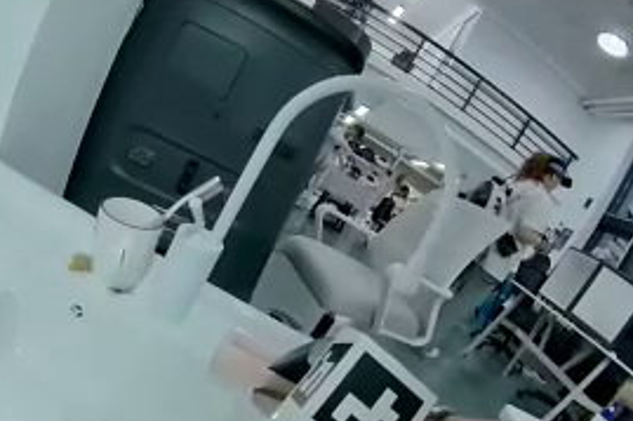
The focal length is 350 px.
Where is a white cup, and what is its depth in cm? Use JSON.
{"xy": [125, 241], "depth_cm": 37.0}
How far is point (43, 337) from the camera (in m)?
0.396
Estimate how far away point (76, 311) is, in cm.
39.2
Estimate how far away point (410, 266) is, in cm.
36.7
